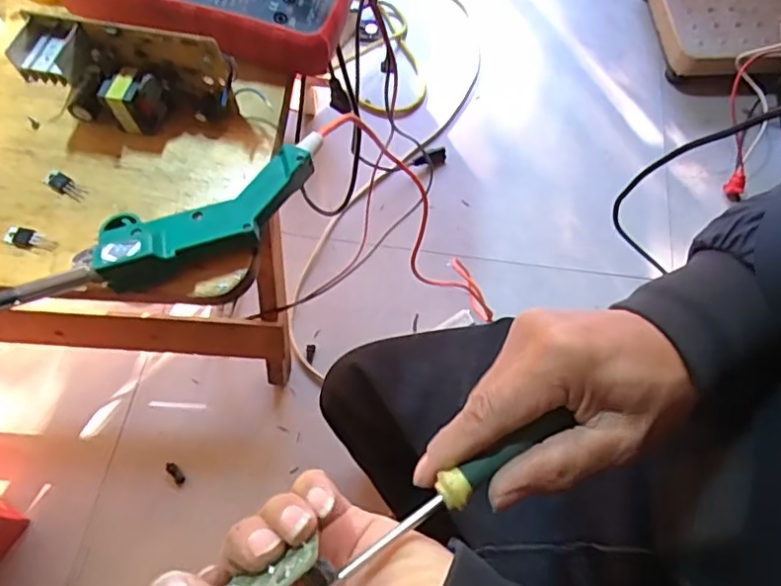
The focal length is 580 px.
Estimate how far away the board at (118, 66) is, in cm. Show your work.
Opposite edges: (7, 59), (232, 95)
True size ≈ 13.9 cm
Size in pixels = sqrt((232 - 7)^2 + (95 - 59)^2) = 228 px
Depth = focal length * true size / size in pixels = 580 * 13.9 / 228 = 35.4 cm
